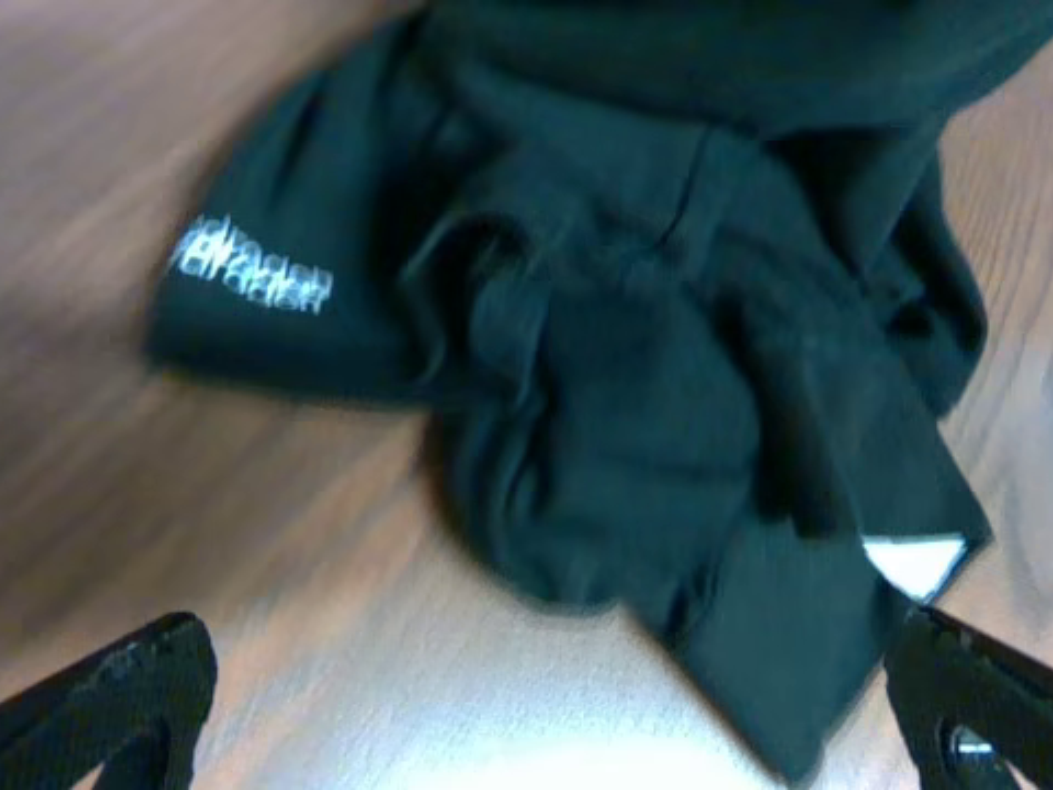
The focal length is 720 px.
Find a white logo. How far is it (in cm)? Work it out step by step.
Location: (220, 255)
Endpoints: (184, 237), (328, 295)
Size in the image = sqrt((328 - 184)**2 + (295 - 237)**2) = 155 px
True size ~ 3.9 cm
Depth = focal length * true size / size in the image = 720 * 3.9 / 155 = 18.1 cm
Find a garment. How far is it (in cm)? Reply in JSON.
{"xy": [615, 255], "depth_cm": 20.7}
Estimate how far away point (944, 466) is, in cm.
26.1
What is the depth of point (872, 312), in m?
0.253
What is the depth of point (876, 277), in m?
0.258
